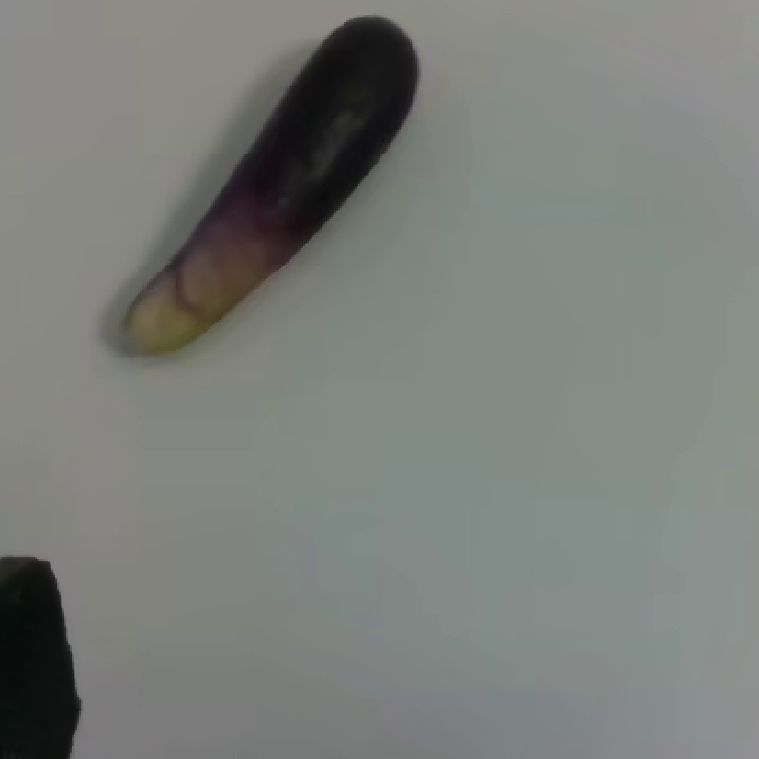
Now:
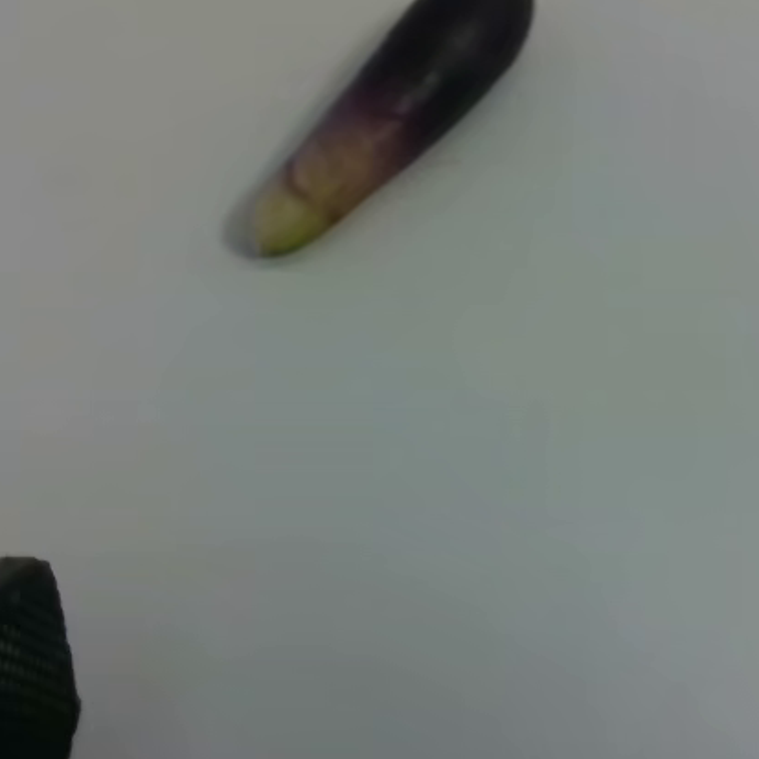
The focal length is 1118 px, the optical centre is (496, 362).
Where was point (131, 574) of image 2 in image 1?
hidden
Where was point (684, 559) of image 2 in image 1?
[556, 636]
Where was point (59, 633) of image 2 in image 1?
on the gripper
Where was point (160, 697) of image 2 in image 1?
out of view
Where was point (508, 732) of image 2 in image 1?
out of view
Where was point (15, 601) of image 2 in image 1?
on the gripper
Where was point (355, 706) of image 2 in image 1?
out of view
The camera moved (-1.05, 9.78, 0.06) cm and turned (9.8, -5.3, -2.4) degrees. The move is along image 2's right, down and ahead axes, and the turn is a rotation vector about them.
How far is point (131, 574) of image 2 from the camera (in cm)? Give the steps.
In image 1: hidden, so can't triangulate
Depth by eye ≈ 35.7 cm
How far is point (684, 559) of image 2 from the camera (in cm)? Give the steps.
In image 1: (556, 636)
Lens distortion: small
With the camera's turn undone = (556, 636) rotated by (-9.8, 5.3, 2.4) degrees = (651, 858)
Disparity in y = 858 - 559 = 299 px
Pixels from centre = 858 - 362 = 496 px
Depth = (focal length × move down - pixels from centre × move ahead) / disparity = (1118 × 9.78 - 496 × 0.06) / 299 = (10934.04 - 29.76) / 299 = 10904.28 / 299 = 36.5 cm
